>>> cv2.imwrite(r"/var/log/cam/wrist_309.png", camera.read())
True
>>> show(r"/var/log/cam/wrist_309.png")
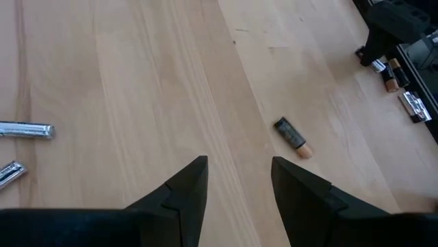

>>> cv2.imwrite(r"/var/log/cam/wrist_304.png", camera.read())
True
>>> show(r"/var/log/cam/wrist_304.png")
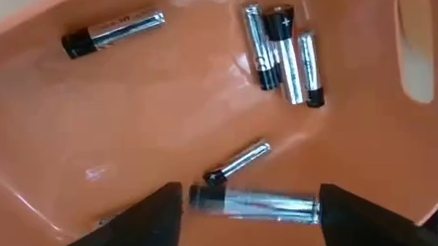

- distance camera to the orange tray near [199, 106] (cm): 16.7
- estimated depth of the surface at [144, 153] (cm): 17.0
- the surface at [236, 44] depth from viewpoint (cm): 15.8
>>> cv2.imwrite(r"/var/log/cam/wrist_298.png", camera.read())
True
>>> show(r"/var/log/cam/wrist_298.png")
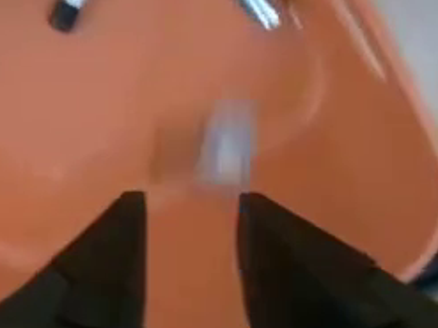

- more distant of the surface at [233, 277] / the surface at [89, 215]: surface at [89, 215]
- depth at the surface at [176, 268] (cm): 21.9
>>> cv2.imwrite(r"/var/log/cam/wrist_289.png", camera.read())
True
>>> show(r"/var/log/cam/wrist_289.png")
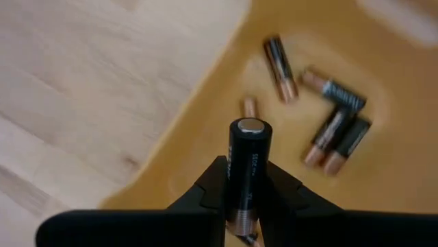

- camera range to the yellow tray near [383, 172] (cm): 17.2
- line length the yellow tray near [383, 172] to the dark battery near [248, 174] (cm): 15.3
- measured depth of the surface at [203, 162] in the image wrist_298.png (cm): 23.4
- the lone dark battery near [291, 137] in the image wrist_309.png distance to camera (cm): 22.5
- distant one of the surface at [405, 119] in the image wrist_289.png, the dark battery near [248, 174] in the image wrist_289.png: surface at [405, 119] in the image wrist_289.png
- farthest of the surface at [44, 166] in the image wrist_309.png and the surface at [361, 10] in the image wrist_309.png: surface at [361, 10] in the image wrist_309.png
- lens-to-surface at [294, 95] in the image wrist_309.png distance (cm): 25.7
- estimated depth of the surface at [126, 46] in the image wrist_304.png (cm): 14.5
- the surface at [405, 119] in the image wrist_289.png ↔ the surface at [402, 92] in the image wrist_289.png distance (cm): 2.0
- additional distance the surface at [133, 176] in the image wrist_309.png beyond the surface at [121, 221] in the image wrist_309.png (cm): 12.6
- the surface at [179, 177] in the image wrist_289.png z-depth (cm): 19.3
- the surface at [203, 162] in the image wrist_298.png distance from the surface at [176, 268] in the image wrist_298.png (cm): 4.4
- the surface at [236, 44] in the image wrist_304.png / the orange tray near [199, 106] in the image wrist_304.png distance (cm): 3.6
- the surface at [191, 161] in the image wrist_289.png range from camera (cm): 19.0
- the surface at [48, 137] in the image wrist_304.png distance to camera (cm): 15.2
